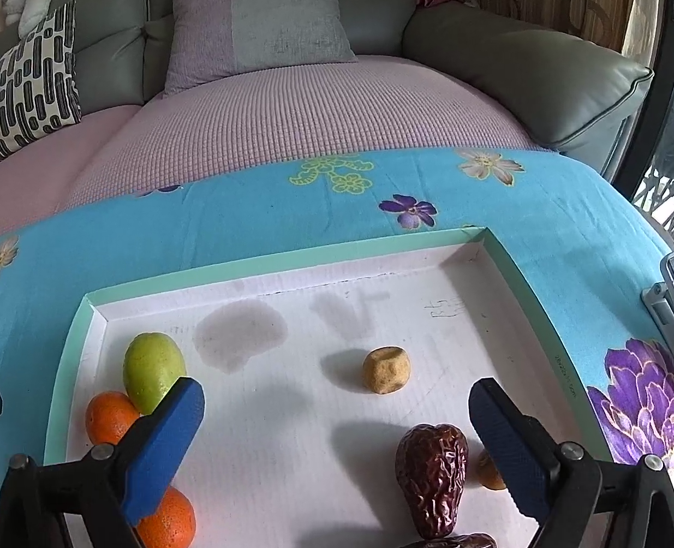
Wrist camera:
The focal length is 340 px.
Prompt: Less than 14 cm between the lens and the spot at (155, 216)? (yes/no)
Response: No.

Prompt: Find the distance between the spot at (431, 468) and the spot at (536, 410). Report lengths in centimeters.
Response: 8.4 cm.

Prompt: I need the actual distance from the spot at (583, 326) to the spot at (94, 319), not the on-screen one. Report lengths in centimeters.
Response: 34.9 cm.

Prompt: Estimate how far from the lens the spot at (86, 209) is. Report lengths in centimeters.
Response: 30.5 cm.

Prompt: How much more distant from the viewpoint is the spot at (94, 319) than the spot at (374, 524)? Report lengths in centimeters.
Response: 6.8 cm.

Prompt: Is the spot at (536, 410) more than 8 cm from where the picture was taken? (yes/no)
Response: Yes.

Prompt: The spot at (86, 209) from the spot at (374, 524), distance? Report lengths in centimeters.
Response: 40.8 cm.

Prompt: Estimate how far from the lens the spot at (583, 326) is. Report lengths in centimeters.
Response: 18.9 cm.

